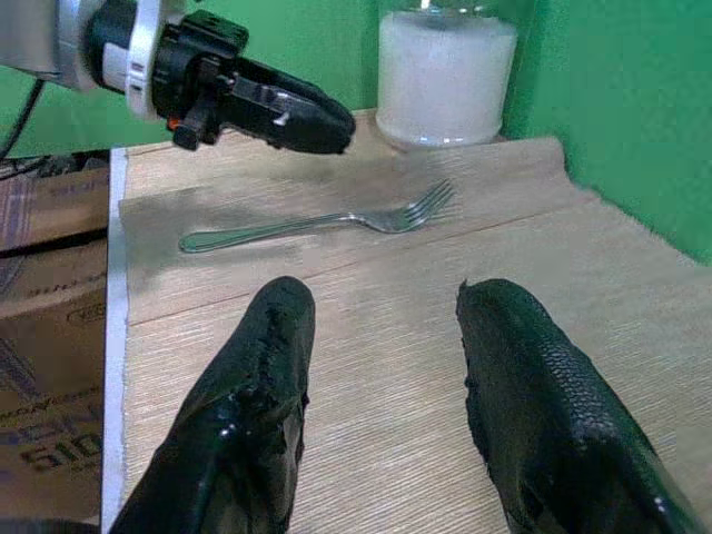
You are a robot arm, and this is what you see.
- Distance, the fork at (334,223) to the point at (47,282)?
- 17.2 in
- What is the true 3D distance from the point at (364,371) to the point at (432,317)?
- 2.0 in
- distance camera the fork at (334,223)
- 12.3 in
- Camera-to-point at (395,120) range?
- 14.7 in
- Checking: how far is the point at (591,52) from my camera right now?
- 12.0 in
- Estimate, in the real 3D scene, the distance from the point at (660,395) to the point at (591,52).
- 8.9 in
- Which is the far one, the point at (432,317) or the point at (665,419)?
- The point at (432,317)
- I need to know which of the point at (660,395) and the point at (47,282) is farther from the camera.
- The point at (47,282)
